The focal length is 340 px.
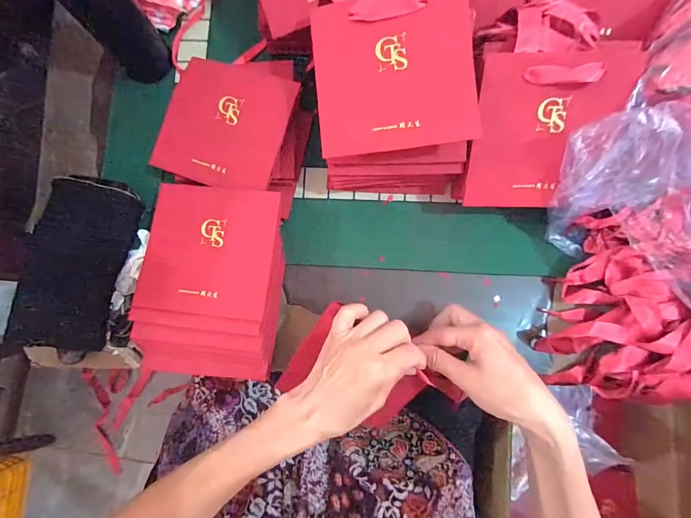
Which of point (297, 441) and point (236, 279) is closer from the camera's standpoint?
point (297, 441)

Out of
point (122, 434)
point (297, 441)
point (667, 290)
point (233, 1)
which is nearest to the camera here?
point (297, 441)

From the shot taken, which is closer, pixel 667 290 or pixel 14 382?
pixel 667 290

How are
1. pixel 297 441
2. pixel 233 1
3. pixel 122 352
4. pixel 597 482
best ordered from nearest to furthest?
pixel 297 441 < pixel 122 352 < pixel 233 1 < pixel 597 482

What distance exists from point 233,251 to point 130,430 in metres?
0.771

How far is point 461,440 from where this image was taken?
480 millimetres

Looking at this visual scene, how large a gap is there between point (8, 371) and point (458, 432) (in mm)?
956

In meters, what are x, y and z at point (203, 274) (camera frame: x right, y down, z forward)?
(-0.150, 0.016, 0.347)

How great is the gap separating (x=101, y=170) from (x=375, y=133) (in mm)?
355

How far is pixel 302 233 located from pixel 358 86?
17.0 centimetres

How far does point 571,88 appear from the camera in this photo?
32.1 cm

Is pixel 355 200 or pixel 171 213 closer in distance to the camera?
pixel 171 213

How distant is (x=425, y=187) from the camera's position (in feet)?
1.316

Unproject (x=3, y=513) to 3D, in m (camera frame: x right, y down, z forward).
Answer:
(-0.799, 0.594, 0.742)

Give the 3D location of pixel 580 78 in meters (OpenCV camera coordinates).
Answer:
(0.208, -0.161, 0.313)

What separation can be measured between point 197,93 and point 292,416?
356 millimetres

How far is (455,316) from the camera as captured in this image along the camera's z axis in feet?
1.144

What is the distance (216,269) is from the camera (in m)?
0.350

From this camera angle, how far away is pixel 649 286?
35.1 cm

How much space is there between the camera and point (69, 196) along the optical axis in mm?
376

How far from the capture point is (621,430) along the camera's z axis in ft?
2.294

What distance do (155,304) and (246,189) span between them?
0.513ft

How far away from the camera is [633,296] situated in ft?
1.172
